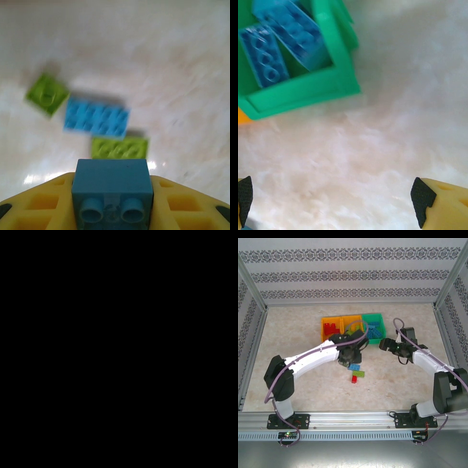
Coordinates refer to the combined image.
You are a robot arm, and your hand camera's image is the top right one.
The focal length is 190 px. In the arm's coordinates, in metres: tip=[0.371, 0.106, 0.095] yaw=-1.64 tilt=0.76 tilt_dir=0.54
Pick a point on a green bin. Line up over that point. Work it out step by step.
Green bin: at (301, 88)
Where the gripper would land: (376, 169)
Offset right in the image ~ -0.049 m
Offset up in the image ~ 0.069 m
Image right, in the arm's axes = (cos(yaw), sin(yaw)) = (cos(-1.64), sin(-1.64)) = (-0.069, -0.998)
Image up, in the arm's axes = (-sin(yaw), cos(yaw)) = (0.998, -0.069)
Move = offset right * image right + offset up * image up = -0.049 * (-0.069, -0.998) + 0.069 * (0.998, -0.069) = (0.072, 0.044) m
New position = tip + move = (0.371, 0.106) + (0.072, 0.044) = (0.443, 0.150) m
Distance to move = sqrt(0.072**2 + 0.044**2) = 0.084 m
Already lined up (within 0.02 m)? 0.084 >= 0.02, so no
